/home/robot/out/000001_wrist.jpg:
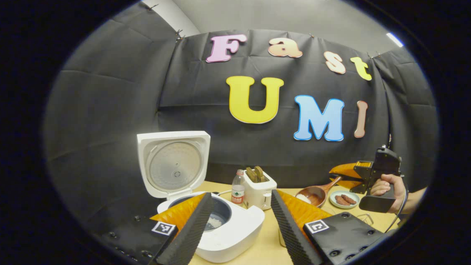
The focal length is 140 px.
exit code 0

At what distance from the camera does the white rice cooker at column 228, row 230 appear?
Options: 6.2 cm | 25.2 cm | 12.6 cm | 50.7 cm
25.2 cm
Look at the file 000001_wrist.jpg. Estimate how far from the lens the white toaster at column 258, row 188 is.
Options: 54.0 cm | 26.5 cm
54.0 cm
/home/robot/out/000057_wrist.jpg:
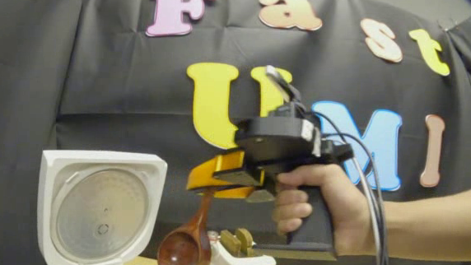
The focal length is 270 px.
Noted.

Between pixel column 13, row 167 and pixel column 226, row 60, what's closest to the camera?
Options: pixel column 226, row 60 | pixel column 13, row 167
pixel column 13, row 167
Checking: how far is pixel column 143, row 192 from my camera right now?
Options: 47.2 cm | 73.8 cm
47.2 cm
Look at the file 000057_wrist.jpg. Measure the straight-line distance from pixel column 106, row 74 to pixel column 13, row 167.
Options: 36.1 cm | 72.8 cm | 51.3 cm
51.3 cm
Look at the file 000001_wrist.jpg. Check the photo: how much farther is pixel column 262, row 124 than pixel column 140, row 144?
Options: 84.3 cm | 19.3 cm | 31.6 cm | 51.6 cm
51.6 cm
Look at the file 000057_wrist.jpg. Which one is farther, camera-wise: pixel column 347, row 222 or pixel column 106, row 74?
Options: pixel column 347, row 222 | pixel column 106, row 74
pixel column 106, row 74
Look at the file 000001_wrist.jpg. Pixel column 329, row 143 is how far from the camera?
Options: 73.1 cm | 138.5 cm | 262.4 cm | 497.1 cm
73.1 cm
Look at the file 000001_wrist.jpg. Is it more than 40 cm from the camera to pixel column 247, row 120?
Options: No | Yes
Yes
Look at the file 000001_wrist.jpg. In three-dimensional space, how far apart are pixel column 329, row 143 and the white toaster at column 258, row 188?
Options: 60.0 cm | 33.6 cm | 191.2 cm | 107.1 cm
60.0 cm
